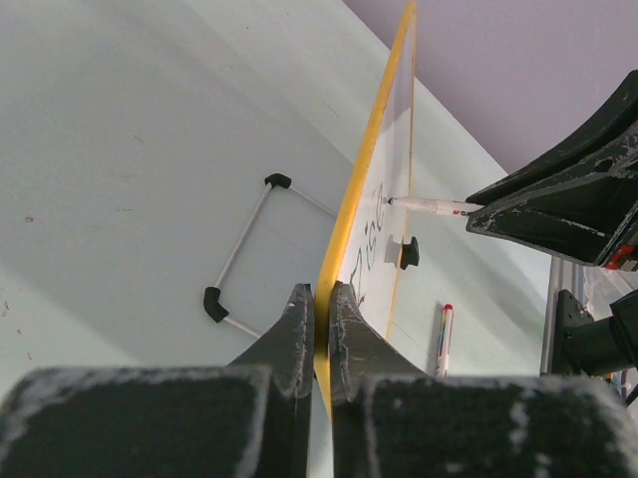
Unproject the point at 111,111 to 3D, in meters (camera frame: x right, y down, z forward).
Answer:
(-0.169, -0.104, 0.352)

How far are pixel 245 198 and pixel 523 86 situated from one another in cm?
52.2

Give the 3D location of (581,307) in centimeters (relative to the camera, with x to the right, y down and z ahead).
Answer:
(37.8, 9.8, 60.2)

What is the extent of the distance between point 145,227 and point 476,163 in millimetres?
524

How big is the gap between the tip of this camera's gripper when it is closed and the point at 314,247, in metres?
0.247

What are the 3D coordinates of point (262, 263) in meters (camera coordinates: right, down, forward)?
(-0.046, 0.020, 0.357)

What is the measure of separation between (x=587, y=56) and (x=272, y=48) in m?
0.455

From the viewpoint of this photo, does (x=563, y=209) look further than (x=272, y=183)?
No

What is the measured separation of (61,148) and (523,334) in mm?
512

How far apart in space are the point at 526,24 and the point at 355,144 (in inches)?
13.72

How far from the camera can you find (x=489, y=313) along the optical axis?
495 millimetres

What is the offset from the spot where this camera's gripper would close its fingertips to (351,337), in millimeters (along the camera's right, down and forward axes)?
(5, 3, -54)

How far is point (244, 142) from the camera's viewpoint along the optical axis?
1.359 ft

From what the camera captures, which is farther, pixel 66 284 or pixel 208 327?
pixel 208 327

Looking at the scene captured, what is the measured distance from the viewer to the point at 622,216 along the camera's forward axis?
0.232 m

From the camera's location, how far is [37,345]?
24.9 centimetres

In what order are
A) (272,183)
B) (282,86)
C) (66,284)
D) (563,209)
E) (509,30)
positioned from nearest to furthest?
(563,209) < (66,284) < (272,183) < (282,86) < (509,30)

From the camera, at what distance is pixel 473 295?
0.495m

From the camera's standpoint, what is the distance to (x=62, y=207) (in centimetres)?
29.5

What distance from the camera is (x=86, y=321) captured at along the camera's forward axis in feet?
0.882

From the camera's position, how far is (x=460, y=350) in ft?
1.431

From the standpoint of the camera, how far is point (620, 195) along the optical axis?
0.232 meters

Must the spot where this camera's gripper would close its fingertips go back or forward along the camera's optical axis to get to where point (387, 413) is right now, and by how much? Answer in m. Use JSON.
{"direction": "back", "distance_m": 0.117}

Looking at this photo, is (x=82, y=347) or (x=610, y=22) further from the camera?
(x=610, y=22)

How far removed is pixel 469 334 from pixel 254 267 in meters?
0.251

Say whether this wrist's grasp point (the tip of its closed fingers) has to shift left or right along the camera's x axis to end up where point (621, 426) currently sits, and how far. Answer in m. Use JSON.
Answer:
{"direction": "right", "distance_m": 0.020}

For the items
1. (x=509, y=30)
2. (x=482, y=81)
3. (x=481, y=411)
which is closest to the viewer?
(x=481, y=411)
